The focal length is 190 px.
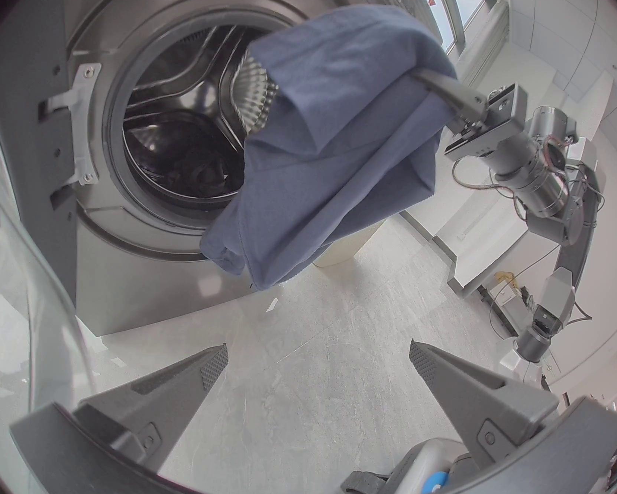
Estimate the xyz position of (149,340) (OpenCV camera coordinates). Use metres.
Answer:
(-0.389, 0.225, 0.360)

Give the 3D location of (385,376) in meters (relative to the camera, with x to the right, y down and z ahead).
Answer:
(0.279, 0.474, 0.592)

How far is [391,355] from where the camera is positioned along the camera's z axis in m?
0.676

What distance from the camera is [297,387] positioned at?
17.98 inches

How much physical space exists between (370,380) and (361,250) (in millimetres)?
754

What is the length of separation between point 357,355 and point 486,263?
1.575m

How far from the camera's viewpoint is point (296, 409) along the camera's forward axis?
0.410 m

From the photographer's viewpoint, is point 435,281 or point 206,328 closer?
point 206,328

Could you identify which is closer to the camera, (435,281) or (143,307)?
(143,307)

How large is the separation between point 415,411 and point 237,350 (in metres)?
0.680

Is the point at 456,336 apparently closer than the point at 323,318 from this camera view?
No

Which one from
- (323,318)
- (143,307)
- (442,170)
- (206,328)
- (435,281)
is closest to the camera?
(143,307)

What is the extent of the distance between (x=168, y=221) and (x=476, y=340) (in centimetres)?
191.6

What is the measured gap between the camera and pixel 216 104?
1.233 feet

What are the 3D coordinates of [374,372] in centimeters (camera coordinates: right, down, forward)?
(23.3, 44.6, 59.0)

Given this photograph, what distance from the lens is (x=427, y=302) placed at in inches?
44.06

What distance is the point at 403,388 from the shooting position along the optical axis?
578mm

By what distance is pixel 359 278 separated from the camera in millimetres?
947

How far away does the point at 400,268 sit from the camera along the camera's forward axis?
49.62 inches

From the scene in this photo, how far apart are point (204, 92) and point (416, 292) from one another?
138.4cm

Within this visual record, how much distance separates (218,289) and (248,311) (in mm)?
141

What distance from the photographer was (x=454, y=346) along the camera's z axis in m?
0.914

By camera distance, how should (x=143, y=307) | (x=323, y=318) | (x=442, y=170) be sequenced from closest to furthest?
(x=143, y=307) < (x=323, y=318) < (x=442, y=170)
